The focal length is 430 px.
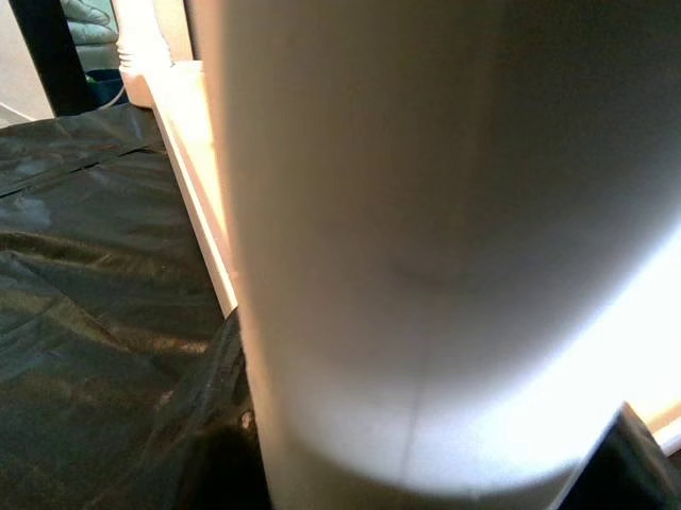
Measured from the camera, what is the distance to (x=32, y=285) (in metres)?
0.200

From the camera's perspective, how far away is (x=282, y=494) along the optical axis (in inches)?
2.66

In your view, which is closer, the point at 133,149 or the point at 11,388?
the point at 11,388

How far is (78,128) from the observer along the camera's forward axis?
1.229 feet

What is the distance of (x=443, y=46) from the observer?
0.149 ft

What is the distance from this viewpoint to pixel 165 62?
0.427 m

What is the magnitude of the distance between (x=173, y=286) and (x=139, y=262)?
1.07 inches

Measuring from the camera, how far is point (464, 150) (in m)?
0.050

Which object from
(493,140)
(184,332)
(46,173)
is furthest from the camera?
(46,173)

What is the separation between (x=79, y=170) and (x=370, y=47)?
324 millimetres

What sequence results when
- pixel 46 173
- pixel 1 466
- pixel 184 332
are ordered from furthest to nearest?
pixel 46 173 > pixel 184 332 > pixel 1 466

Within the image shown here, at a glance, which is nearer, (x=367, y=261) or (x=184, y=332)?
(x=367, y=261)

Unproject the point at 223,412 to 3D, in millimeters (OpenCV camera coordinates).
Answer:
(-17, 24, 63)

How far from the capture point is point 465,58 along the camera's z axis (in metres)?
0.046

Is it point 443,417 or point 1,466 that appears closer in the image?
point 443,417

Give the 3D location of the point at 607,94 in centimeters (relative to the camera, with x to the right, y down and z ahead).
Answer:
(2.8, -1.7, 4.6)

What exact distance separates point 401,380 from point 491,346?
0.014 m

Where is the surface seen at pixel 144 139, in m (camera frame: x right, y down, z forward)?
(-0.166, -0.092, 0.361)

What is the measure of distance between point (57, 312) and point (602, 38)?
0.697 feet

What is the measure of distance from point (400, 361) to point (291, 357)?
0.017 metres

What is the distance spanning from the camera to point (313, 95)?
5.2 centimetres

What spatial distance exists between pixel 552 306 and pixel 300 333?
3.5 centimetres

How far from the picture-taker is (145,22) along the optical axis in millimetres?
404
